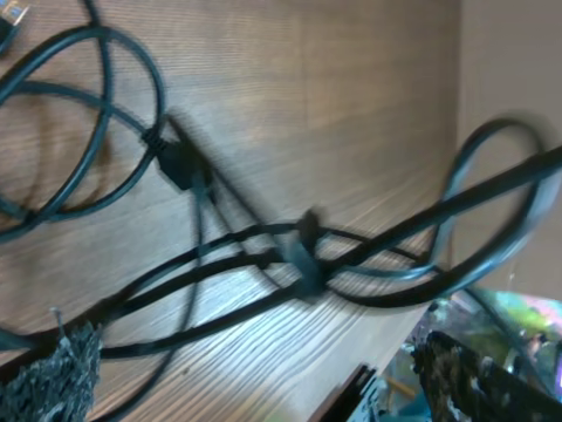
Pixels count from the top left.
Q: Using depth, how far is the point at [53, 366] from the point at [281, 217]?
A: Estimated: 28.0 cm.
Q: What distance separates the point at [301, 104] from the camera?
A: Maybe 34.9 cm.
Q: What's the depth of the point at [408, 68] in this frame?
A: About 51.7 cm from the camera.
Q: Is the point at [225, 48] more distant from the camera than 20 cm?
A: yep
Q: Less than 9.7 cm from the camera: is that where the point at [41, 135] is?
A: nope
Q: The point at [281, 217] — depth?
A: About 34.7 cm.
